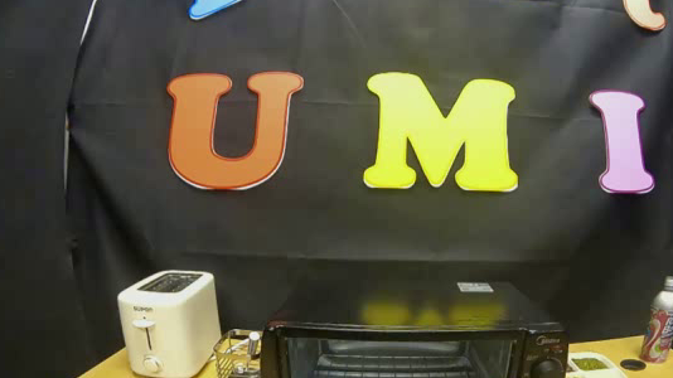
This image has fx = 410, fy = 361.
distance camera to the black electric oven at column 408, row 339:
36.2 cm
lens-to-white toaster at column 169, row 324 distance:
52.2 cm
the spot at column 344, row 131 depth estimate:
85.3 cm
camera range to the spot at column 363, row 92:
86.2 cm
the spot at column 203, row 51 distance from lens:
86.9 cm
